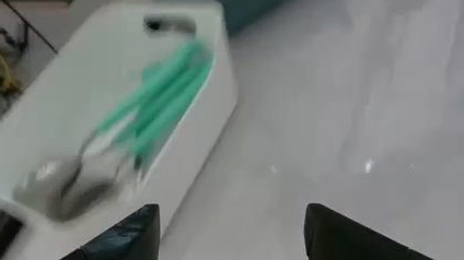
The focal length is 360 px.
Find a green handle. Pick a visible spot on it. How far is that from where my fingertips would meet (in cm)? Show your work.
Where the fingertips would meet: at (230, 224), depth ~ 11.0 cm
Green handle: at (174, 66), depth ~ 28.8 cm
Ahead = object depth - fingertip depth = 28.8 - 11.0 = 17.8 cm
Right of the fingertips ~ -2.9 cm
Down from the fingertips ~ -9.7 cm
Distance = sqrt(ahead**2 + right**2 + down**2) = sqrt(17.8**2 + (-2.9)**2 + (-9.7)**2) = 20.5 cm
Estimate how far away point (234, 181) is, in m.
0.270
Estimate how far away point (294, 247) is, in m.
0.227
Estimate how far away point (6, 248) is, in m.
0.318
